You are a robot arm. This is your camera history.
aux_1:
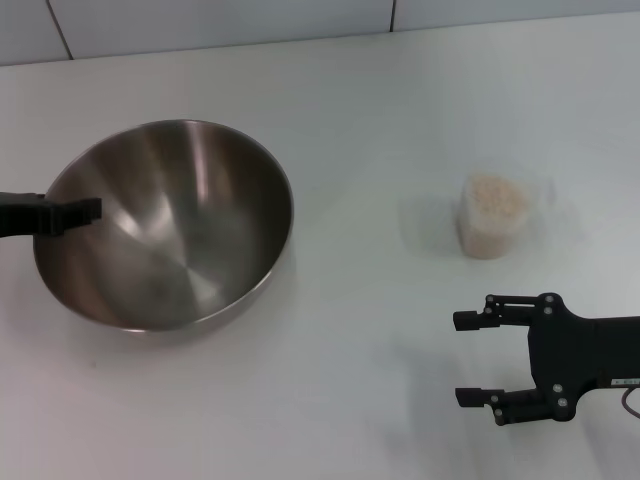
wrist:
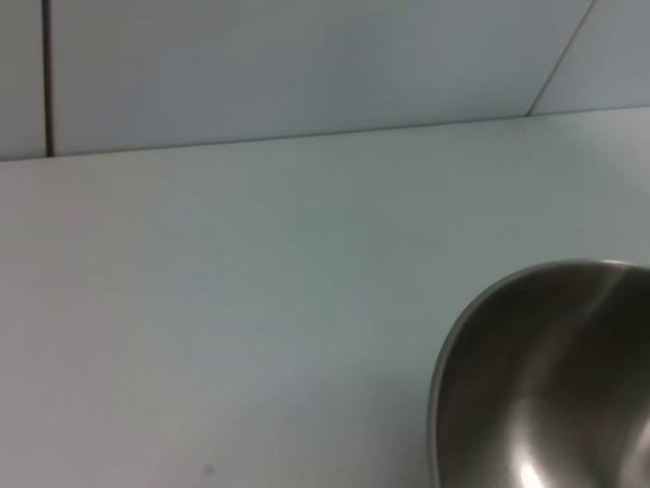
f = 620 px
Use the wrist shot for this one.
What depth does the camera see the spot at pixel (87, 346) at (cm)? 27.6
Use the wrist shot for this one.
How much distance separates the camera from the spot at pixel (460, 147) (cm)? 48.5
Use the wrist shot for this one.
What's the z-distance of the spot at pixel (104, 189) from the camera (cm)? 34.9
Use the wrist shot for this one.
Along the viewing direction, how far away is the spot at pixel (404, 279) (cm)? 36.1
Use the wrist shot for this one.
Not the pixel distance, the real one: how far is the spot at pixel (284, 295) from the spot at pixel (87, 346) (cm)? 10.0
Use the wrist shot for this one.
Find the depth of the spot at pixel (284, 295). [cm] 32.7
